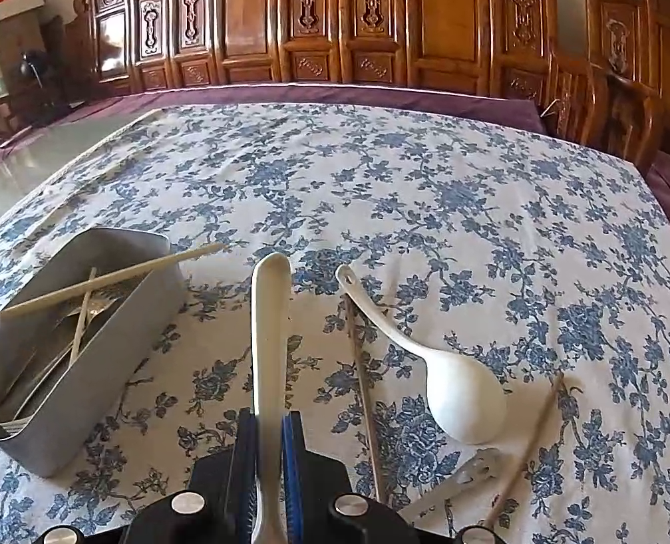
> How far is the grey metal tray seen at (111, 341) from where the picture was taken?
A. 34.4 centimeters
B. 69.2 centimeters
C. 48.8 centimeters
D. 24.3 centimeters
D
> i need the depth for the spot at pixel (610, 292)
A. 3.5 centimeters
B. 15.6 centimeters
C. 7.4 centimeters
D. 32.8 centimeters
D
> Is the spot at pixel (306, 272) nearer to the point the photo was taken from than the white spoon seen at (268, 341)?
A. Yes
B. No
B
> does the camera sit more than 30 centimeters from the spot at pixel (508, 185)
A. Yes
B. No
A
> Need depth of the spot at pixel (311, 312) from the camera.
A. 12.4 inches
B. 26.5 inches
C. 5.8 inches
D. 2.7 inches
A
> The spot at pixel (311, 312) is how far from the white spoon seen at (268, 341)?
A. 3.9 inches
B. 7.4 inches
B
